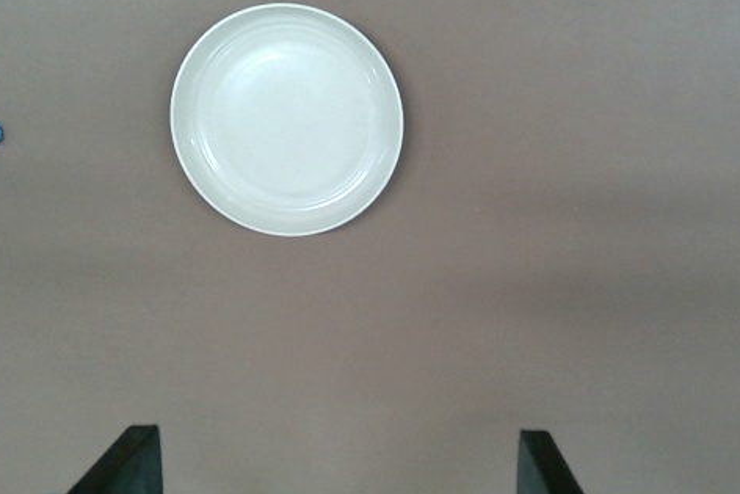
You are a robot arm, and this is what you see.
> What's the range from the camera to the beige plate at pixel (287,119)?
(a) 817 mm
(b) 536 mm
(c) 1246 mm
b
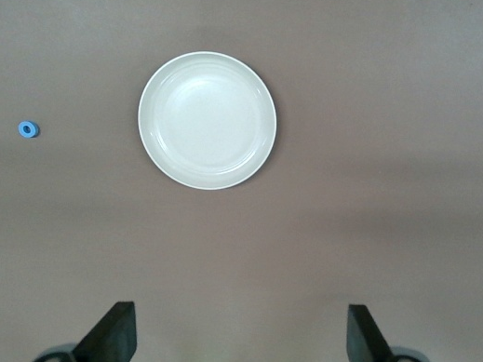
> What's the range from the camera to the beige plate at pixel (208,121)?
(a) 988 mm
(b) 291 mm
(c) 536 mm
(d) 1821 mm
c
